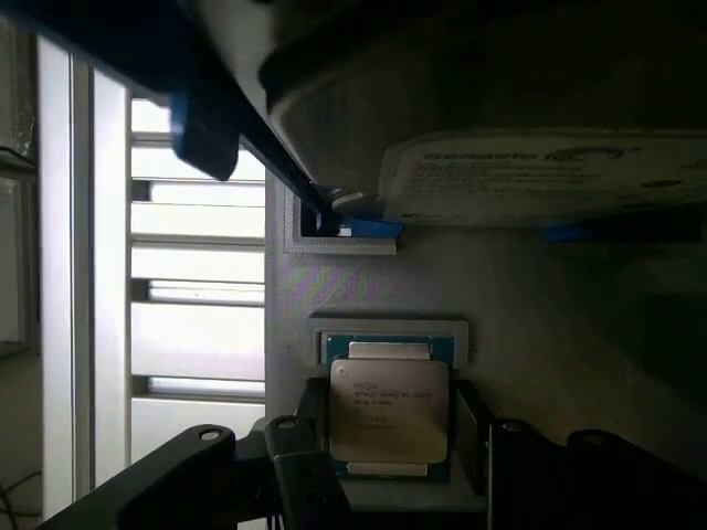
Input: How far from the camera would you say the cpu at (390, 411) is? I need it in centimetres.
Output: The cpu at (390, 411) sits about 14.7 cm away.
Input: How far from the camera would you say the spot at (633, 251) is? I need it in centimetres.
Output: The spot at (633, 251) sits about 15.3 cm away.
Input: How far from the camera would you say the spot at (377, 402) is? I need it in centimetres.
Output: The spot at (377, 402) sits about 14.8 cm away.
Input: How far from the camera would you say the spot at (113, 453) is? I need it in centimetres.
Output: The spot at (113, 453) sits about 18.0 cm away.
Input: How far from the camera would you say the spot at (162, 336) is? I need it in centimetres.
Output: The spot at (162, 336) sits about 17.7 cm away.
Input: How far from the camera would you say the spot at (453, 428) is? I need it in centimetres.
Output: The spot at (453, 428) sits about 14.8 cm away.
